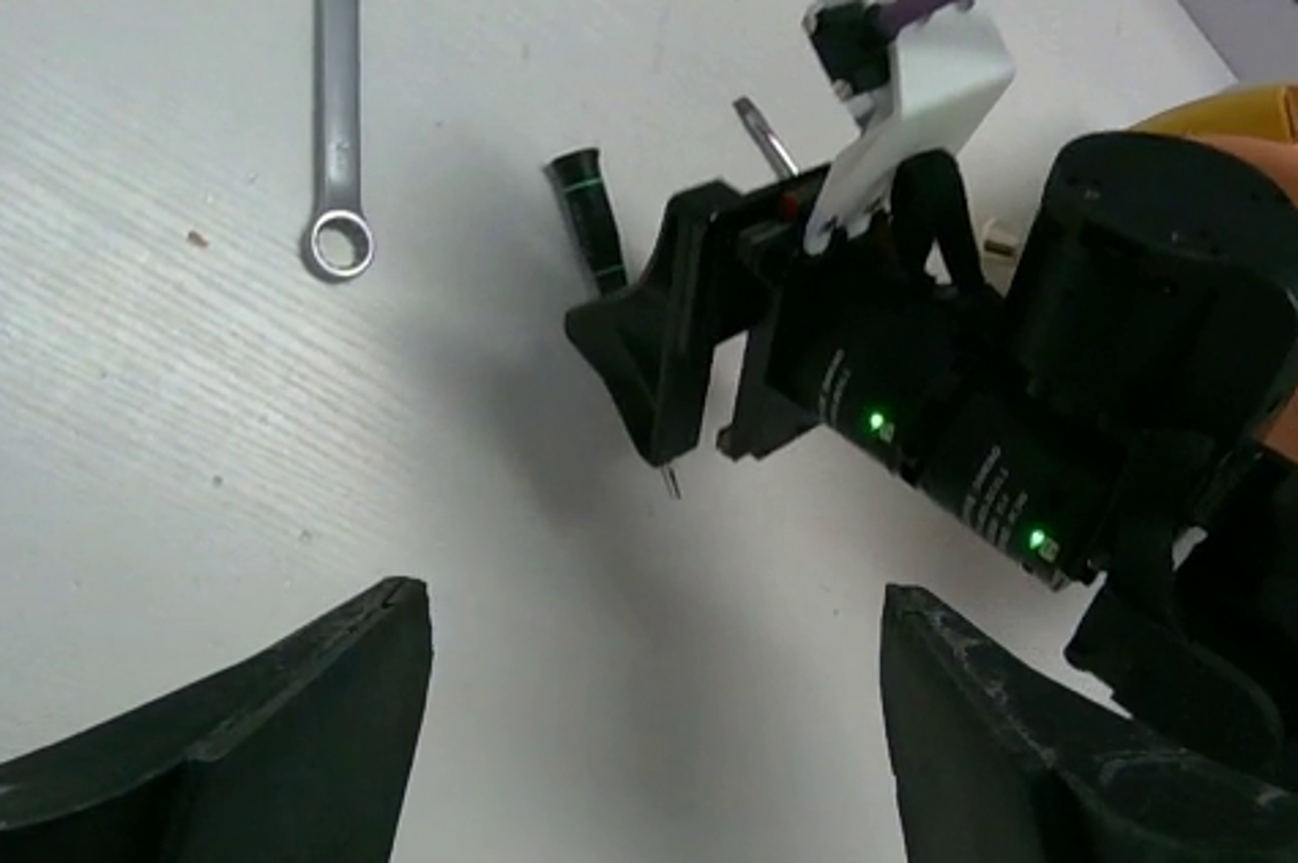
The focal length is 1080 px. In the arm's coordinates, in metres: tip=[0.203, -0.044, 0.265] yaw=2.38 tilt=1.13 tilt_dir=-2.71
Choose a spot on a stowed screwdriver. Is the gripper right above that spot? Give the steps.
Stowed screwdriver: pixel (575, 173)
Where the gripper would land: (200, 602)
Offset right in the image ≈ 0.124 m
Offset up in the image ≈ 0.170 m
Image right, in the arm's axes = (cos(yaw), sin(yaw)) = (cos(2.38), sin(2.38)) = (-0.724, 0.690)
Image up, in the arm's axes = (-sin(yaw), cos(yaw)) = (-0.690, -0.724)
Move = offset right × image right + offset up × image up = 0.124 × (-0.724, 0.690) + 0.170 × (-0.690, -0.724) = (-0.207, -0.038) m
New position = tip + move = (0.203, -0.044) + (-0.207, -0.038) = (-0.004, -0.082) m
Distance to move = √((-0.207)² + (-0.038)²) = 0.210 m
Lined up (within 0.02 m)? 0.210 ≥ 0.02, so no
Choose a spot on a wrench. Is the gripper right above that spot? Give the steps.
Wrench: pixel (337, 157)
Where the gripper would land: (200, 602)
Offset right in the image ≈ 0.034 m
Offset up in the image ≈ 0.158 m
Image right, in the arm's axes = (cos(yaw), sin(yaw)) = (cos(2.38), sin(2.38)) = (-0.724, 0.690)
Image up, in the arm's axes = (-sin(yaw), cos(yaw)) = (-0.690, -0.724)
Move = offset right × image right + offset up × image up = 0.034 × (-0.724, 0.690) + 0.158 × (-0.690, -0.724) = (-0.134, -0.091) m
New position = tip + move = (0.203, -0.044) + (-0.134, -0.091) = (0.069, -0.135) m
Distance to move = √((-0.134)² + (-0.091)²) = 0.162 m
Lined up (within 0.02 m)? 0.162 ≥ 0.02, so no
